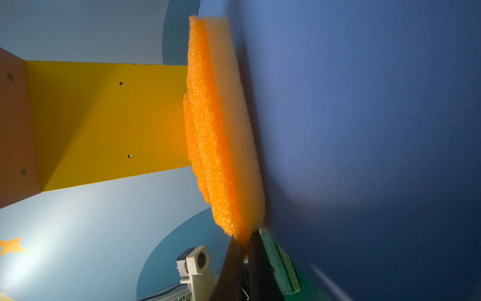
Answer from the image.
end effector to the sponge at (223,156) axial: 0.9 centimeters
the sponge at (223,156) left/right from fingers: left by 0.8 centimeters
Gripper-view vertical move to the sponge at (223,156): up
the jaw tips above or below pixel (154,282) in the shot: above
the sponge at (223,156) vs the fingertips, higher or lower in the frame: higher
